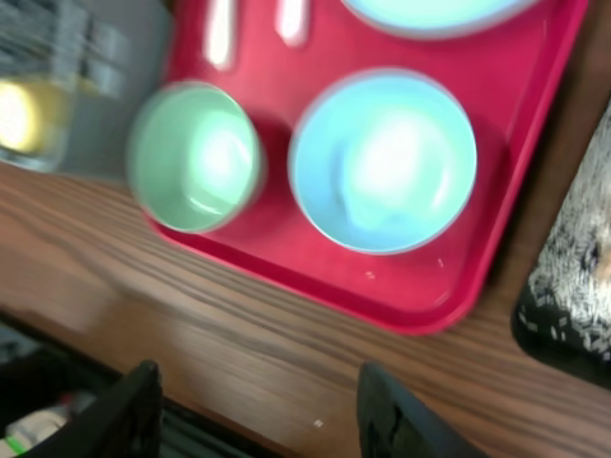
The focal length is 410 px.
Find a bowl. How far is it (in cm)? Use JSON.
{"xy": [382, 167], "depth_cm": 31.4}
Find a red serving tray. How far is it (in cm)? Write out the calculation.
Pixel: (410, 291)
Edge pixels: (348, 313), (378, 31)
Span in the image = √((378 - 348)² + (313 - 31)²) = 284 px
Physical span ≈ 21.7 cm
Depth = focal length × physical span / span in the image = 410 × 21.7 / 284 = 31.3 cm
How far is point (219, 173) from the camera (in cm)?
37.5
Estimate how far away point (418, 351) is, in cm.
31.2
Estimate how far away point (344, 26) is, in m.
0.324
